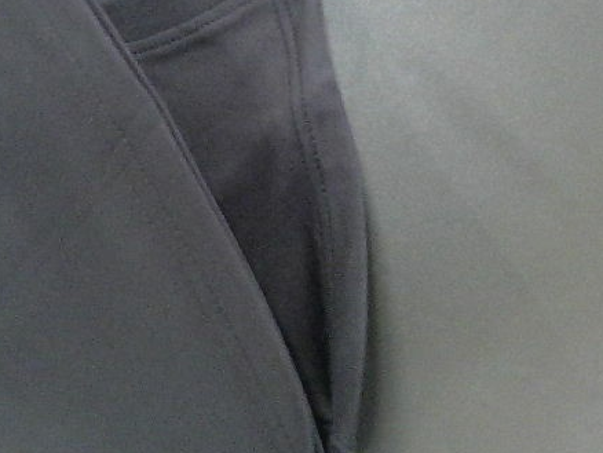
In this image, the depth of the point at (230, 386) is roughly 19 cm.
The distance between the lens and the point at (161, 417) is 19 cm.
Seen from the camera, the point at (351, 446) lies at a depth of 19 cm.
